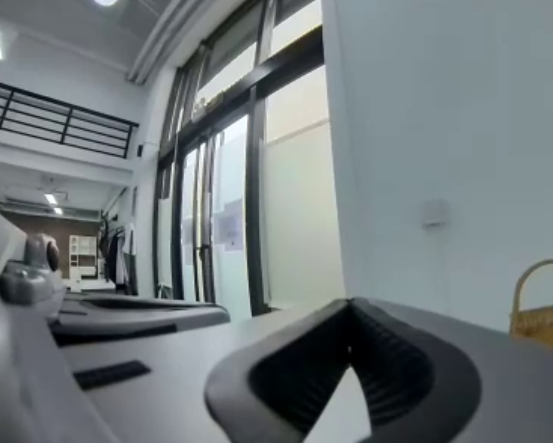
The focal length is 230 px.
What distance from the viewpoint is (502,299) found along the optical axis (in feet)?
1.500

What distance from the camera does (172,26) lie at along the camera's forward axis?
306.8 cm

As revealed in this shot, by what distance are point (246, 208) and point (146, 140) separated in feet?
9.395

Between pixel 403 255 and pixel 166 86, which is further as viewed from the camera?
pixel 166 86

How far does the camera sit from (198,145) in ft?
8.770

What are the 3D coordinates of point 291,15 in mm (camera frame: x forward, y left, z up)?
(1806, 1, 2068)

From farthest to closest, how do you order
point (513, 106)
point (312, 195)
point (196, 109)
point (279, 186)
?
point (196, 109), point (279, 186), point (312, 195), point (513, 106)

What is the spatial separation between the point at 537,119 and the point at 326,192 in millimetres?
1116

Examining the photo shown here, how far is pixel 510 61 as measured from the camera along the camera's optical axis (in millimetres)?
376

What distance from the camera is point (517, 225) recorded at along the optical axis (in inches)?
16.74

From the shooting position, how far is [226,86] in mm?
2420

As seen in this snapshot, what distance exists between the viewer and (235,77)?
7.544ft

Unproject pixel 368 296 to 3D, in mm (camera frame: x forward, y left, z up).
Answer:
(791, -323, -287)

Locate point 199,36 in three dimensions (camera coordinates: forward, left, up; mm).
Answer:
(3225, 1522, 2969)

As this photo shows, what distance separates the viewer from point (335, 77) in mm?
918

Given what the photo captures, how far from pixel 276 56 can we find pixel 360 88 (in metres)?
1.213

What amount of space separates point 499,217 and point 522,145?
24.9 centimetres

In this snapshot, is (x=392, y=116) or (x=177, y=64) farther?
(x=177, y=64)

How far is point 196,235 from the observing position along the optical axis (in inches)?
96.55

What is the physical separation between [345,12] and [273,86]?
973mm

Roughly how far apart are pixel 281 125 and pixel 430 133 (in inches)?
50.49

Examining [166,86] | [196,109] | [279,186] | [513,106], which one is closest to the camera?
[513,106]

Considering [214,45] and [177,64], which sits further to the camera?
[177,64]
